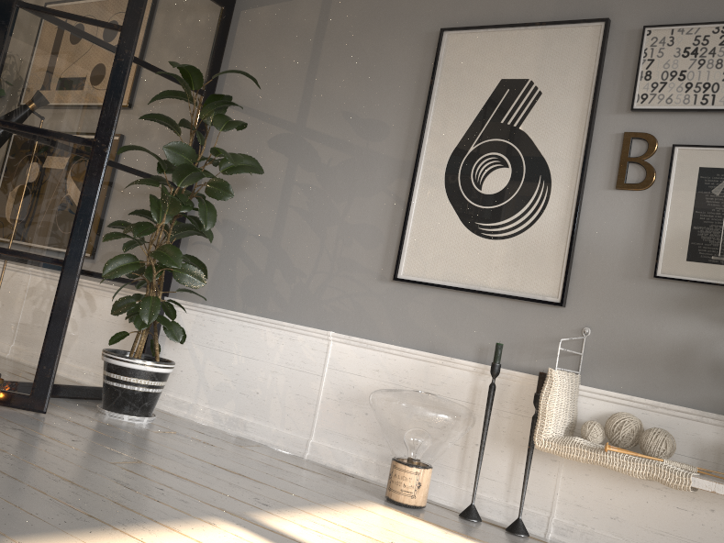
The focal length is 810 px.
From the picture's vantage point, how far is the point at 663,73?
3248 millimetres

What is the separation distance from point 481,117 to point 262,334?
154 cm

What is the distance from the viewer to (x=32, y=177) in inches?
140

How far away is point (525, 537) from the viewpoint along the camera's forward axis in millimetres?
3187

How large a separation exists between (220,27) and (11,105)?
1500mm

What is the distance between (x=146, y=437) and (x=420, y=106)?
197 cm

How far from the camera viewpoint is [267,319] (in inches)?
163

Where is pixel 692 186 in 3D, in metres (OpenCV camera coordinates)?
(1.25, -0.33, 3.12)

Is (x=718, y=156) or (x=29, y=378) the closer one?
(x=718, y=156)

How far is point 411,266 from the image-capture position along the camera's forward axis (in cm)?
374

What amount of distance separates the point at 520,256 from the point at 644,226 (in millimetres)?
509

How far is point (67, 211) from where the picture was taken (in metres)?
3.57

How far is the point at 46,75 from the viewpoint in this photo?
3.56 meters

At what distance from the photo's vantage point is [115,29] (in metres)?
3.62

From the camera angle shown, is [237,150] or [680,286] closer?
[680,286]

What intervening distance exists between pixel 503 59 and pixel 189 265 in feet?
5.71

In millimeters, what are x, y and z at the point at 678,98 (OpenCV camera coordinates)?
(1244, -682, 3202)

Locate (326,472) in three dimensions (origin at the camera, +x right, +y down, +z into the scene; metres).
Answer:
(-0.16, 0.87, 3.62)

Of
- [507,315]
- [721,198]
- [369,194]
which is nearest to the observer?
[721,198]

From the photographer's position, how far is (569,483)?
3.23m

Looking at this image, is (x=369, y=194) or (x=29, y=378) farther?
(x=369, y=194)

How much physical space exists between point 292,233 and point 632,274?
1.72 m

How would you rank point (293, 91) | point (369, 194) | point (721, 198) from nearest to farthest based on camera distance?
point (721, 198), point (369, 194), point (293, 91)
